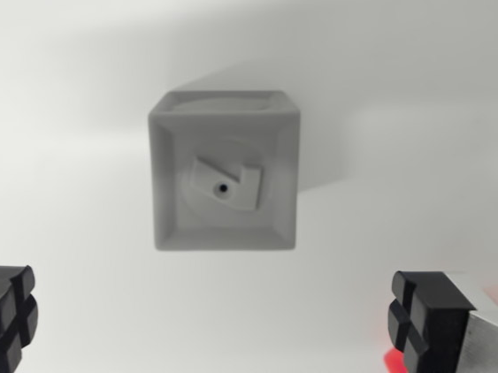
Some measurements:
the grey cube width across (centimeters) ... 5.3
